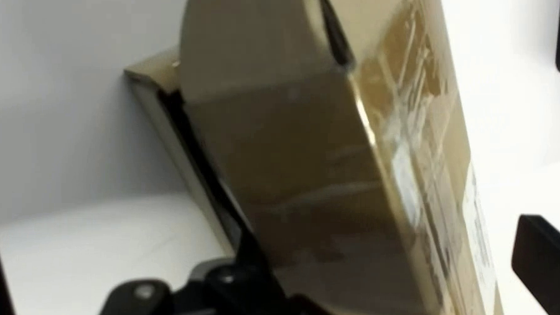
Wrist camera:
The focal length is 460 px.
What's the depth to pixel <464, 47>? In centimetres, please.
27.5
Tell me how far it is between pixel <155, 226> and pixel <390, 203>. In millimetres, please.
135
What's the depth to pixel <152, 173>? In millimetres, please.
206
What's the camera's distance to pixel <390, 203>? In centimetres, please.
10.7
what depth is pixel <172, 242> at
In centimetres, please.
21.7
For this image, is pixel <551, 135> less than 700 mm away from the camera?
yes
